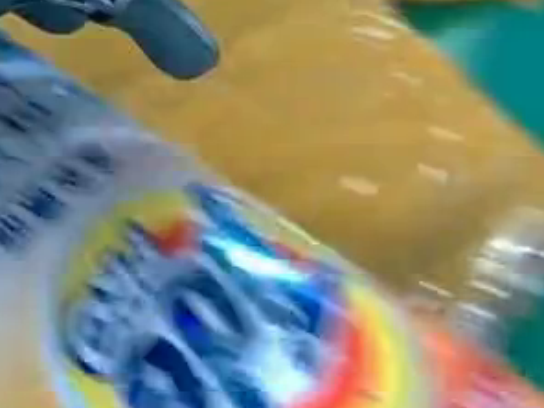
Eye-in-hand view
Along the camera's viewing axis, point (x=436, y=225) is 211 millimetres out.
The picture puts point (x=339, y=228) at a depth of 201 millimetres.
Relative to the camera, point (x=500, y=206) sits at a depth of 221 millimetres.
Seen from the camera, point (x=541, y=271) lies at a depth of 212 millimetres.
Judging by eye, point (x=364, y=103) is 228 millimetres from the camera.
